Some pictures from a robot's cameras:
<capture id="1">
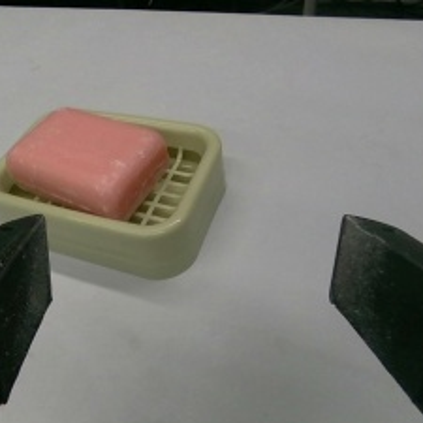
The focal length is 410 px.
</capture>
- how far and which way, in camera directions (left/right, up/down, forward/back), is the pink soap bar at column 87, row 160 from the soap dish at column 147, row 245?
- Left: 3.0 centimetres; up: 4.1 centimetres; forward: 1.6 centimetres.
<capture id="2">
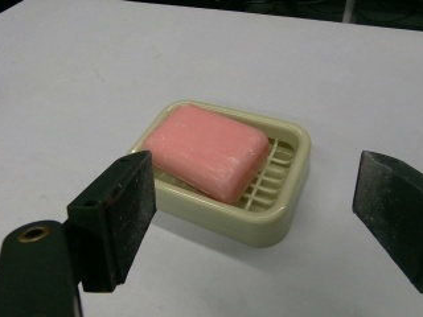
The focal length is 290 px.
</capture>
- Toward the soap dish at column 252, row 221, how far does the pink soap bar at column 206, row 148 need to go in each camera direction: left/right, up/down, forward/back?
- Right: 2.8 centimetres; down: 4.3 centimetres; back: 2.0 centimetres.
